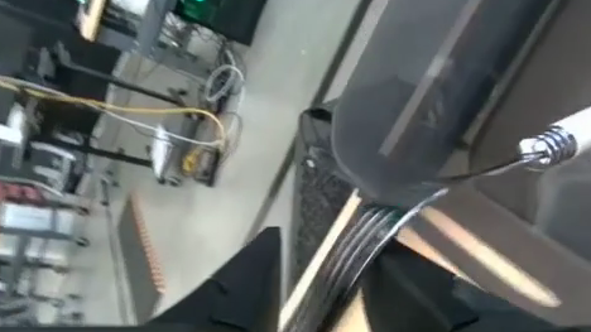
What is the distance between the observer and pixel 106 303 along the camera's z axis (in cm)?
369.6

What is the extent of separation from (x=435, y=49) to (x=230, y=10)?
7.700ft

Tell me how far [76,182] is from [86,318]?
1.491 meters

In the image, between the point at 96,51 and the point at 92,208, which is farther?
the point at 92,208

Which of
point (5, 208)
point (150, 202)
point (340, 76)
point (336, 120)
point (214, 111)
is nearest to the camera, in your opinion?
point (336, 120)

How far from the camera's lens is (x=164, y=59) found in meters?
2.557

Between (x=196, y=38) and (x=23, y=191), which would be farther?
(x=23, y=191)

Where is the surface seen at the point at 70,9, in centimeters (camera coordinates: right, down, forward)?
(-137.9, -95.8, 245.3)

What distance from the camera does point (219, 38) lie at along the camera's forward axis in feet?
8.458

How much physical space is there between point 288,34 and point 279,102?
0.367m

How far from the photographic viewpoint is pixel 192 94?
9.160 ft

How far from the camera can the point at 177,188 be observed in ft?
9.518

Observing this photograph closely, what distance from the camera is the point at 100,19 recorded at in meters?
2.310

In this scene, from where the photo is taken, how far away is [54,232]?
4637mm

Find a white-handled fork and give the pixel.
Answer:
(579, 130)

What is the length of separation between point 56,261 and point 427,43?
17.843 ft

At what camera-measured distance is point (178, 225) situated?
2741mm

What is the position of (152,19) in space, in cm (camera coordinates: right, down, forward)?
(-83.0, -84.7, 234.6)
